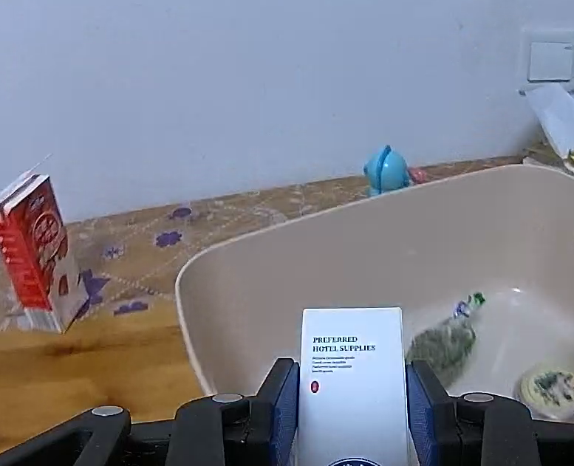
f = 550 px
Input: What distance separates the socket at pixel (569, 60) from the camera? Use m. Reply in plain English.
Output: The estimated depth of the socket at pixel (569, 60) from the camera is 0.649 m.
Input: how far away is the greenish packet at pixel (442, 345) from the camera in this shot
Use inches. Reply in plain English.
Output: The camera is separated from the greenish packet at pixel (442, 345) by 14.7 in.
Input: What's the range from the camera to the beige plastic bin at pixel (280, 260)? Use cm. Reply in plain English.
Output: Along the camera's viewing axis, the beige plastic bin at pixel (280, 260) is 36.5 cm out.
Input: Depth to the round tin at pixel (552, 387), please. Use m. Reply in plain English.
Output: The camera is separated from the round tin at pixel (552, 387) by 0.323 m.
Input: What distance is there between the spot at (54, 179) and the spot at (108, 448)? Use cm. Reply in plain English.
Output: Taking depth into account, the spot at (54, 179) and the spot at (108, 448) are 61.2 cm apart.
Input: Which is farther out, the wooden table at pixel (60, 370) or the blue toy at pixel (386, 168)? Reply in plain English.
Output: Between the blue toy at pixel (386, 168) and the wooden table at pixel (60, 370), the one that lies farther from the camera is the blue toy.
